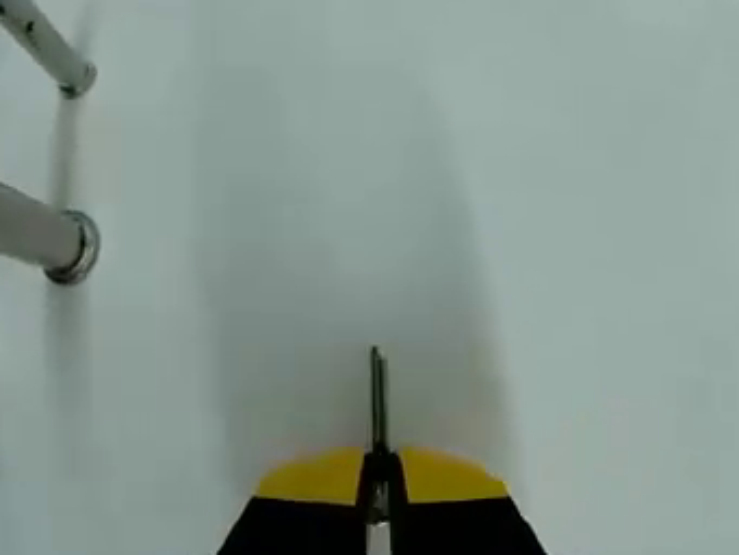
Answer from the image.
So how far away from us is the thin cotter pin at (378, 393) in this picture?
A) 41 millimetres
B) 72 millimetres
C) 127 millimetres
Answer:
C) 127 millimetres
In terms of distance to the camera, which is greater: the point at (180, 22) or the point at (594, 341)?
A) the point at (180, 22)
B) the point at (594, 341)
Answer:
A) the point at (180, 22)
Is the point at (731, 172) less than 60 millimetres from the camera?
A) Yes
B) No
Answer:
B) No
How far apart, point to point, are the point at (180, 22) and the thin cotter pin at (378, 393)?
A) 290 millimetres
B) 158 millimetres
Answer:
B) 158 millimetres
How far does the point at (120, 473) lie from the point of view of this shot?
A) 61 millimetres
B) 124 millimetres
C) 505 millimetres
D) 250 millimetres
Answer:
B) 124 millimetres
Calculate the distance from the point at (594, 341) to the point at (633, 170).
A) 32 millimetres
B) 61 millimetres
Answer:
B) 61 millimetres
